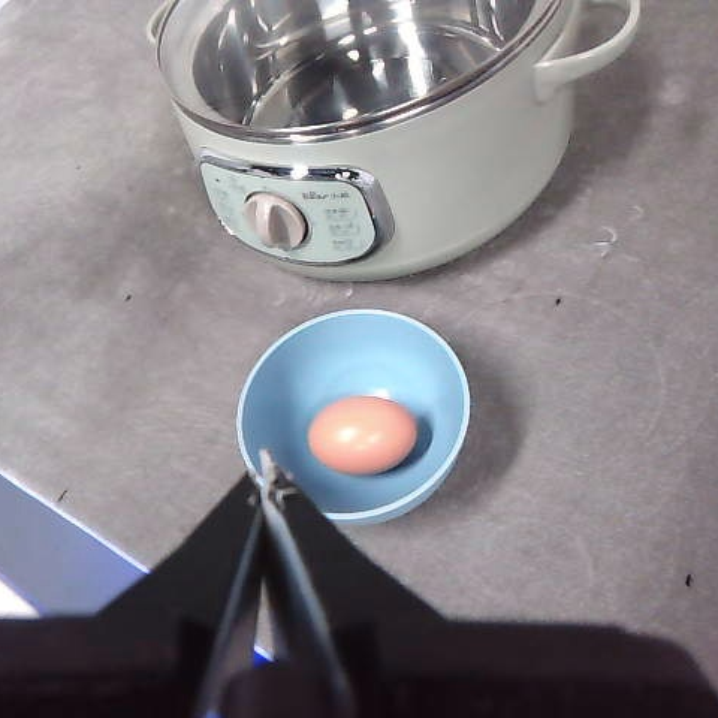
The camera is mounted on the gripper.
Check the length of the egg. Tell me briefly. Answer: 2.3 inches, roughly.
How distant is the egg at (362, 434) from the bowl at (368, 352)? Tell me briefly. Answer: ~2.4 inches
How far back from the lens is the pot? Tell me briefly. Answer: I'd estimate 13.2 inches.
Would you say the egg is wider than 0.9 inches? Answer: Yes
